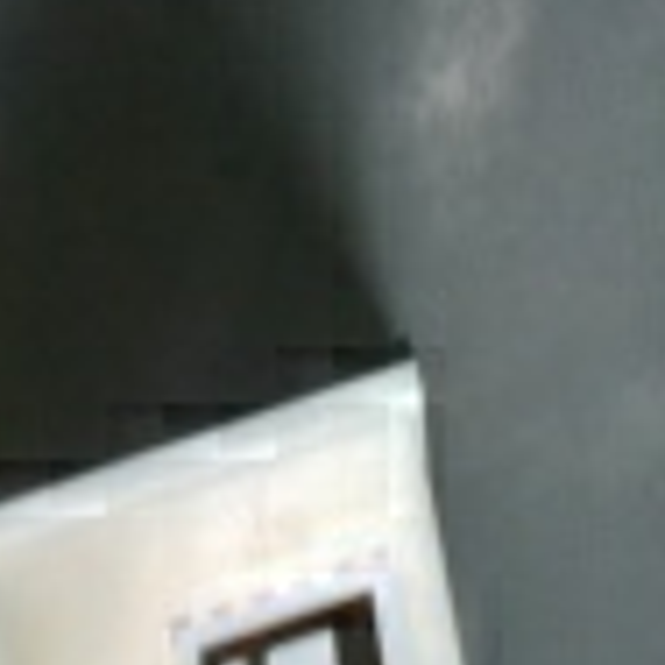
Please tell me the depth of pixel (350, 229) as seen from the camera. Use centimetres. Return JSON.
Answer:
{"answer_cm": 13.7}
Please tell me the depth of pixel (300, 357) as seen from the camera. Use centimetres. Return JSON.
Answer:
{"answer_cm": 14.2}
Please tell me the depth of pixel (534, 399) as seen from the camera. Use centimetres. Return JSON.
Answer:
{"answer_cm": 14.9}
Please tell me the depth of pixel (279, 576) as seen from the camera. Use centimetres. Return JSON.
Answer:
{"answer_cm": 13.2}
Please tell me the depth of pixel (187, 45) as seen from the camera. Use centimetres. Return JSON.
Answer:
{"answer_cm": 12.6}
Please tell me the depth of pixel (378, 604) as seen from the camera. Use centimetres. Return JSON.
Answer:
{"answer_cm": 12.8}
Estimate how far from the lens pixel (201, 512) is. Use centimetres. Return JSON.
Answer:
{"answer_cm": 13.9}
